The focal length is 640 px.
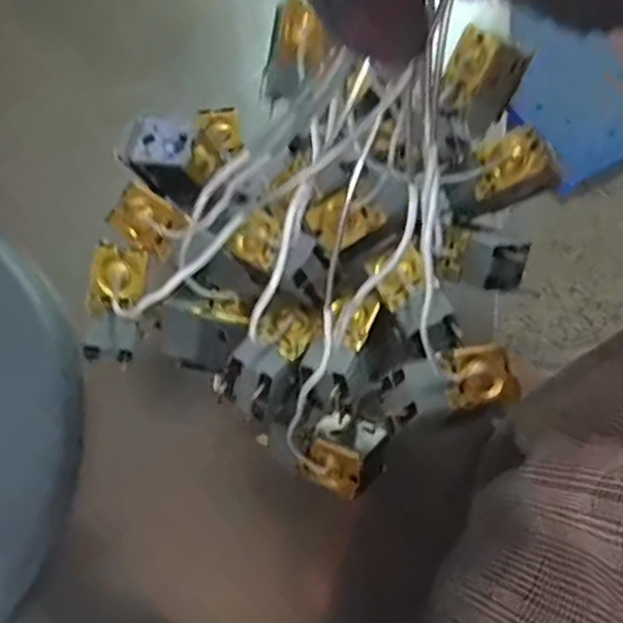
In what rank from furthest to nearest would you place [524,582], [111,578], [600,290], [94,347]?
[600,290], [111,578], [94,347], [524,582]

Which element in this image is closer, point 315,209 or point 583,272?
point 315,209

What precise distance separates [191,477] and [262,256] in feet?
0.843

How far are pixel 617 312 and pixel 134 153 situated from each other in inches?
53.87

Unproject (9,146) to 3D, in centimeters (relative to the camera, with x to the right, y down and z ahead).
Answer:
(-24.7, -13.5, 51.8)

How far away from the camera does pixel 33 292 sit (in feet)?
1.257

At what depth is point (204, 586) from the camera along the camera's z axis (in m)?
0.457

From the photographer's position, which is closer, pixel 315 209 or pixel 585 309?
pixel 315 209

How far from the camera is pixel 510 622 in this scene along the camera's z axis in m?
0.202

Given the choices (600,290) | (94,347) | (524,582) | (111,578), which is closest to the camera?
(524,582)

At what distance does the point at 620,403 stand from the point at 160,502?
1.110 ft

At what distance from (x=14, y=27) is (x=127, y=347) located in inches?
13.98

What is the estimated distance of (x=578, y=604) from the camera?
186 millimetres

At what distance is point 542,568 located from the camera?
0.206 metres

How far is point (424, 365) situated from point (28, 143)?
42.2 centimetres

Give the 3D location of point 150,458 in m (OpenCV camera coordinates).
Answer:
(-0.120, 0.109, 0.468)

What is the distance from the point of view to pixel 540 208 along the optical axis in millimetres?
1467

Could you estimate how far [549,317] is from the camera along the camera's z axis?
142.6 cm

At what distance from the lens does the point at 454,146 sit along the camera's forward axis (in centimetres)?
29.5

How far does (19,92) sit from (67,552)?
1.178 ft

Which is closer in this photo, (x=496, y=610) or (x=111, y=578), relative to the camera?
(x=496, y=610)

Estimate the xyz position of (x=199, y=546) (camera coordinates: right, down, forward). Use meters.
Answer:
(-0.083, 0.173, 0.465)

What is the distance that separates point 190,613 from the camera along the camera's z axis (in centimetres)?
44.5
